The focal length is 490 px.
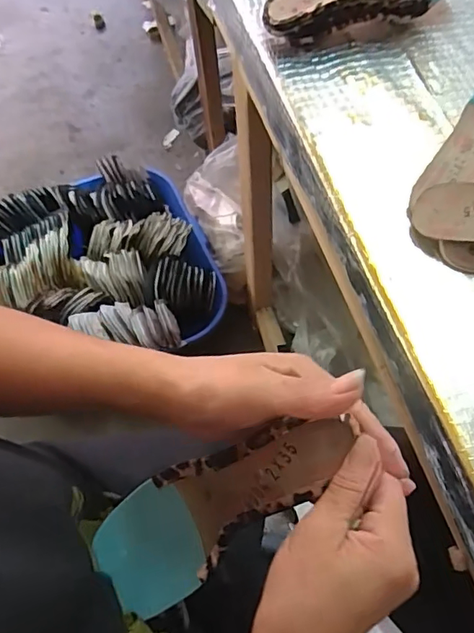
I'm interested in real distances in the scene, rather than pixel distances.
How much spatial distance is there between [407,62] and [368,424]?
1.383ft

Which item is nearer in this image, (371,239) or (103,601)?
(103,601)

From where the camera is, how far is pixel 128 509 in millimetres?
354

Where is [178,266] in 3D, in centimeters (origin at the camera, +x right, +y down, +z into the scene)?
(-11.9, -10.1, 105.5)

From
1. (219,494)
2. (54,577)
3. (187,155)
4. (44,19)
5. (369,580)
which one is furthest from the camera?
(44,19)

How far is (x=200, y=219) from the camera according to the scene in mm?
1150

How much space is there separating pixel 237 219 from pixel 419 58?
55.2 cm

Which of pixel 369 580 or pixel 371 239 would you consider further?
pixel 371 239

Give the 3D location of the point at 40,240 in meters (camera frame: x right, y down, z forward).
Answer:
(-0.410, -0.156, 1.095)

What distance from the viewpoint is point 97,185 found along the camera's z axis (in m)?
1.174

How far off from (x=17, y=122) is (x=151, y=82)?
1.389 feet

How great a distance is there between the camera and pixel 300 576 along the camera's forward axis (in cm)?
24.0

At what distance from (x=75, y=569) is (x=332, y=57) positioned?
528 millimetres

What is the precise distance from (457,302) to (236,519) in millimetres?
243

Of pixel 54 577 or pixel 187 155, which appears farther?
pixel 187 155

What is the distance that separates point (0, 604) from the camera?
22.6 cm

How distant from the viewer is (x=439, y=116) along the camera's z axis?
1.585ft

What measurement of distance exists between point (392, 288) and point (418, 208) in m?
0.074

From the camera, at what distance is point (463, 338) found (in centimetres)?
37.1

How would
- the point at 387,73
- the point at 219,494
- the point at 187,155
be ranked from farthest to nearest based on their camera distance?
the point at 187,155
the point at 387,73
the point at 219,494

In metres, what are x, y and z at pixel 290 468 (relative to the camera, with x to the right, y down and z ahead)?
(0.033, 0.095, 0.298)

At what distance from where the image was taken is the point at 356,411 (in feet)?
0.939

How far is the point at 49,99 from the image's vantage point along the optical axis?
5.272 feet
